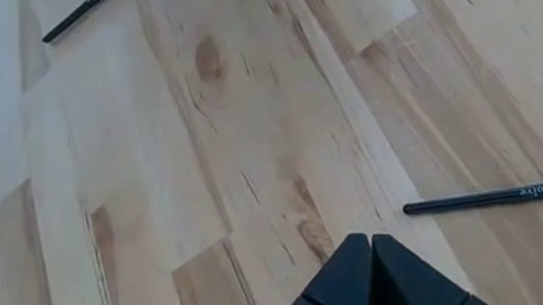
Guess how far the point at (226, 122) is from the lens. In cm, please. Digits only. 27.0
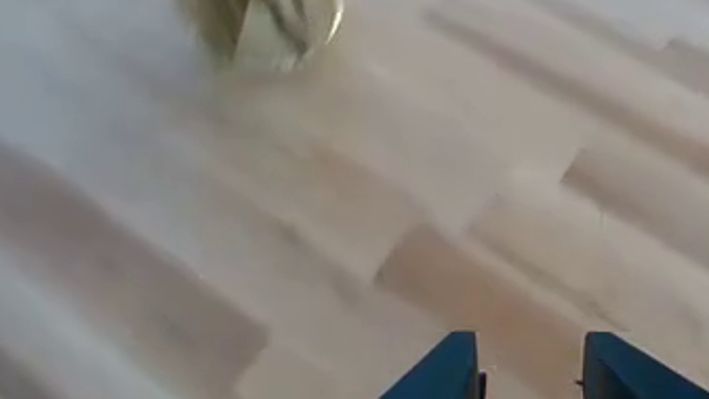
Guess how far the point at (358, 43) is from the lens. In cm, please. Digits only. 37.4
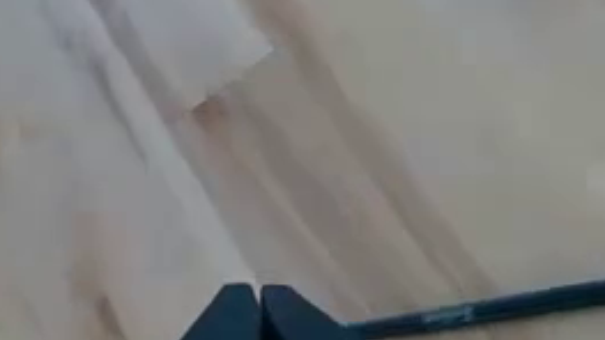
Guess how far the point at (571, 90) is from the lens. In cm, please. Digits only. 21.6
